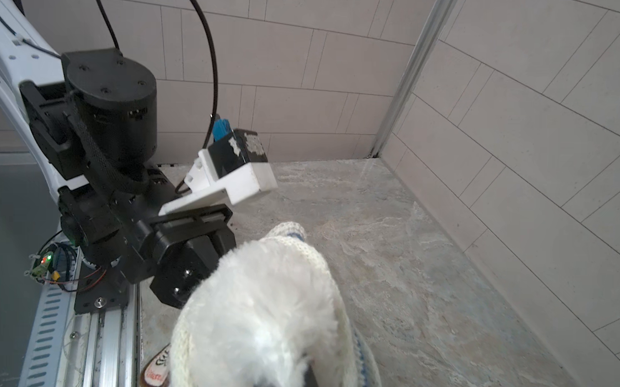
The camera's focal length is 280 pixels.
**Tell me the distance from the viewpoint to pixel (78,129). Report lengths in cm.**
20.5cm

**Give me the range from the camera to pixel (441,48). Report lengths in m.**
0.787m

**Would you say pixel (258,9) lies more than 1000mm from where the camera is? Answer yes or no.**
No

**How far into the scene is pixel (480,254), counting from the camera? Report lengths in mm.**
714mm

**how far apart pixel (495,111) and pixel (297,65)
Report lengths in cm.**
46.0cm

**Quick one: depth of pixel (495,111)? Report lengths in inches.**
26.7in

